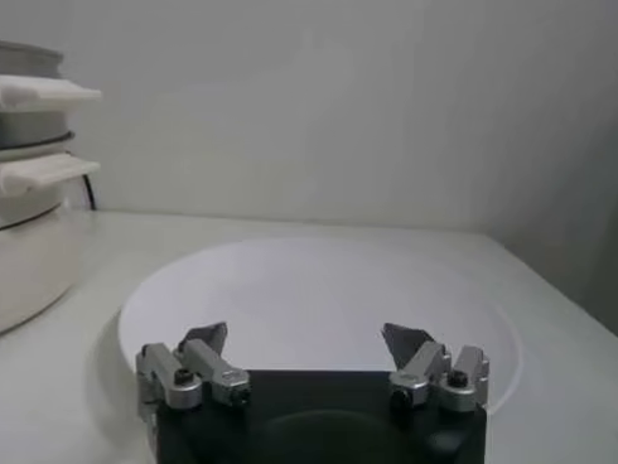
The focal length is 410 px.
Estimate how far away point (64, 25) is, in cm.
58.8
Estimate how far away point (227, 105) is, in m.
0.60
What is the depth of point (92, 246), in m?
0.53
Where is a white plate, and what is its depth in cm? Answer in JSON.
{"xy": [305, 295], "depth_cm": 41.4}
